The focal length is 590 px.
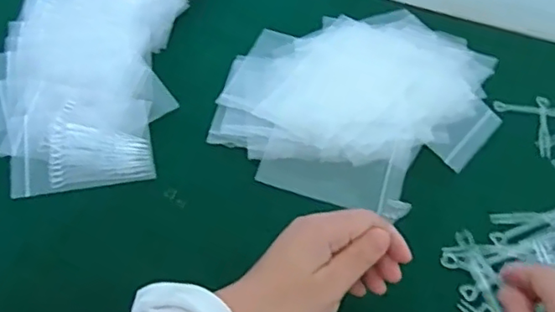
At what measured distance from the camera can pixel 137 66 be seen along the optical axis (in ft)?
1.86

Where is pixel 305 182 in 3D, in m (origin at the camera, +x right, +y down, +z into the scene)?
(0.022, 0.022, 0.512)

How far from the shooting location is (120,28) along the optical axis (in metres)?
0.59

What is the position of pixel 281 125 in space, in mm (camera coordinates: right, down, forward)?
(2, -29, 537)

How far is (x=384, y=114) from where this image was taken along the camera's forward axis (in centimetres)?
54.2

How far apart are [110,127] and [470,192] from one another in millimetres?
323

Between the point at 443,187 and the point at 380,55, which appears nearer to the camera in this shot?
the point at 443,187

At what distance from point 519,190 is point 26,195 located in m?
0.42

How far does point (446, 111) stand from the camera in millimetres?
560

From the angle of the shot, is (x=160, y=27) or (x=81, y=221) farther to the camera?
(x=160, y=27)

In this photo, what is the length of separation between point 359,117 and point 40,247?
12.00 inches

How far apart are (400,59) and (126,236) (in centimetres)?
31.5

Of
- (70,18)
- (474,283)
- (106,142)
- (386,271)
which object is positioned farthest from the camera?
(70,18)

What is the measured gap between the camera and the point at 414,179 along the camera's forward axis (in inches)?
20.72

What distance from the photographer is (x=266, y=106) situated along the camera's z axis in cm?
55.7

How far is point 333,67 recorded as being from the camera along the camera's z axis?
0.58 m

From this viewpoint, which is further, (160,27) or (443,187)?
(160,27)

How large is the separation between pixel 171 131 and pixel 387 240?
0.24m

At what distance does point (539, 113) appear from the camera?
1.951 feet

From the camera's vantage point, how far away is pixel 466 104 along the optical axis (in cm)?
56.8

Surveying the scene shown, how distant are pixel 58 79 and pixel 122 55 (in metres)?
0.07

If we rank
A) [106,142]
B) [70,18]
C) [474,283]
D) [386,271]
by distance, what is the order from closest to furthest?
[386,271] → [474,283] → [106,142] → [70,18]

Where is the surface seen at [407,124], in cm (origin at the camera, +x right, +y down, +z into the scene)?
(11.4, -3.0, 53.6)
